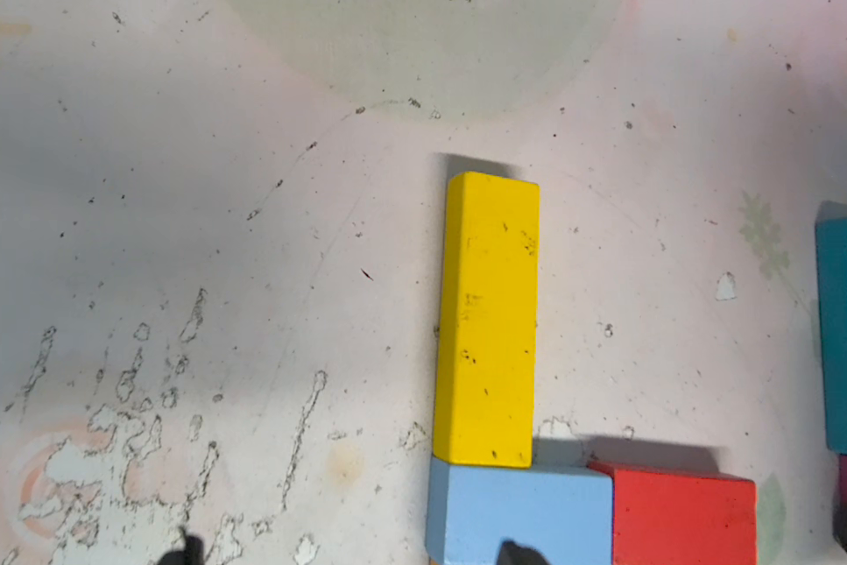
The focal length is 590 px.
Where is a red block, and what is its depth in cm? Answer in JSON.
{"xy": [684, 519], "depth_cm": 20.3}
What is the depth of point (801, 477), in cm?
23.6
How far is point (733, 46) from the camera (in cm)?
25.9
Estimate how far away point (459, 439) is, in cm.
18.7
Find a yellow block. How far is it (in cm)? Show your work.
Location: (485, 344)
Edge pixels: (439, 317), (535, 322)
Span in the image = sqrt((535 - 439)^2 + (322 - 317)^2) = 96 px
Physical span ≈ 3.3 cm
Depth = focal length * physical span / span in the image = 590 * 3.3 / 96 = 20.3 cm
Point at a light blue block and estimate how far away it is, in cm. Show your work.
Location: (544, 508)
Edge pixels: (428, 511), (611, 525)
Span in the image = sqrt((611 - 428)^2 + (525 - 511)^2) = 184 px
Physical span ≈ 6.2 cm
Depth = focal length * physical span / span in the image = 590 * 6.2 / 184 = 19.9 cm
